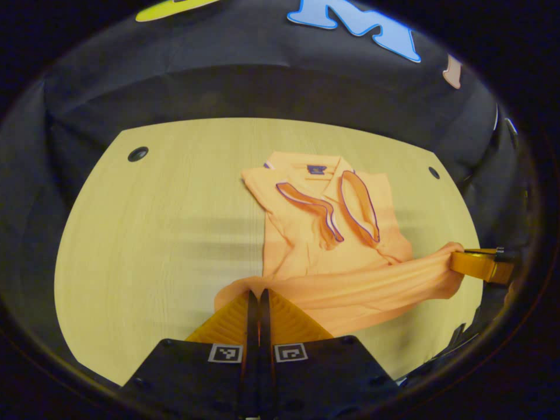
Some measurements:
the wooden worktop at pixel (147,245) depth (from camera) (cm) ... 24
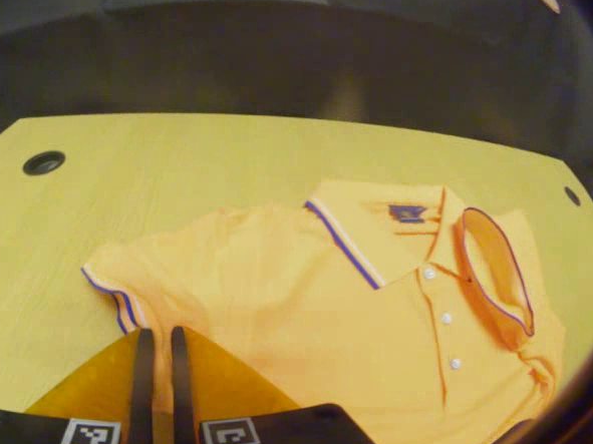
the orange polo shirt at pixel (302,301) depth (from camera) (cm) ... 21
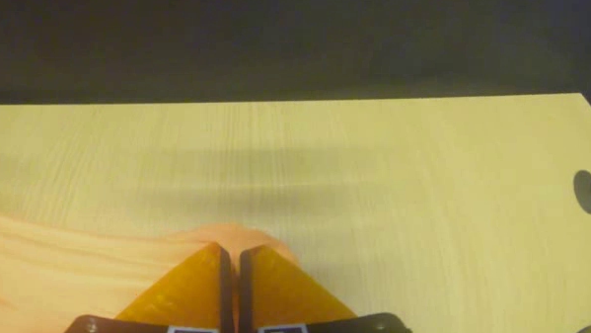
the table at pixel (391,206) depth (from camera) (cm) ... 21
